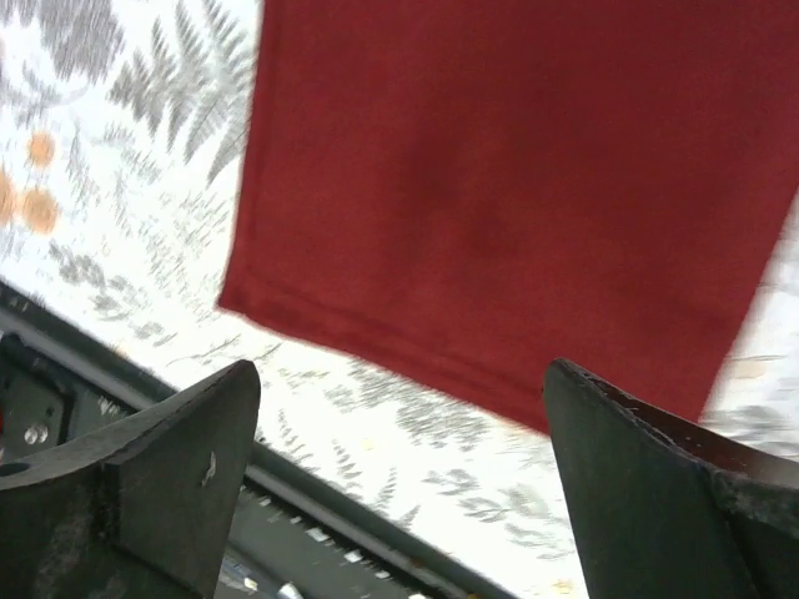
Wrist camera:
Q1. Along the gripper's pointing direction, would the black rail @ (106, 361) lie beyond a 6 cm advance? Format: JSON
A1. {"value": true}

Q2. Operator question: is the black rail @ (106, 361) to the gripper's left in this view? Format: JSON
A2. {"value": true}

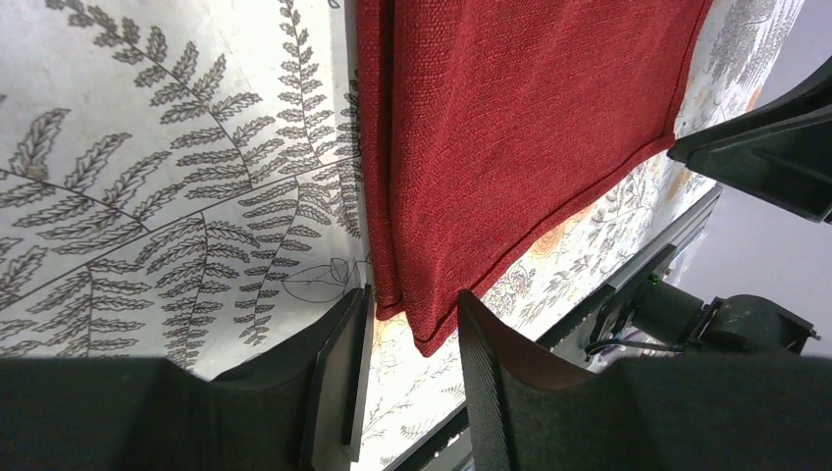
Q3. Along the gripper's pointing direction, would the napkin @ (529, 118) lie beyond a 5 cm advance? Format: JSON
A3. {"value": true}

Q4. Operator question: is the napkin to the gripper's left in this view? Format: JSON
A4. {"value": false}

